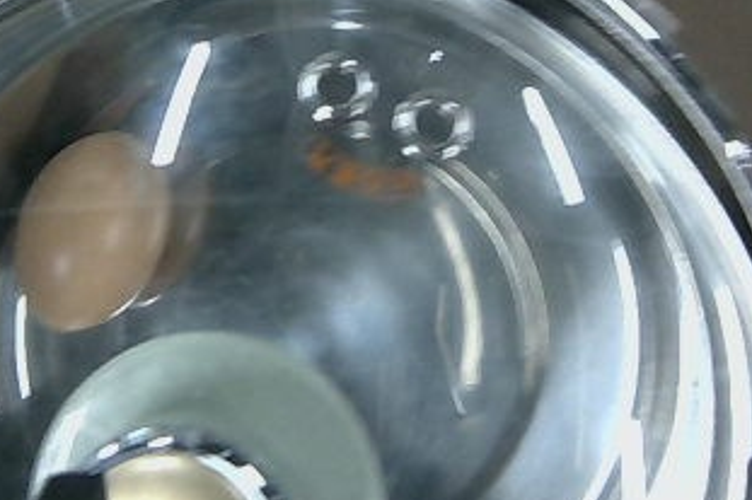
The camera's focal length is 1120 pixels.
Suppose the picture is mirrored top-to-bottom. Is the lid then to the right or left of the egg seen at (x=93, y=230)?
=> Right.
For someone facing the camera, would it be right to tell them the lid is on their left compared to the egg seen at (x=93, y=230)?
=> Yes.
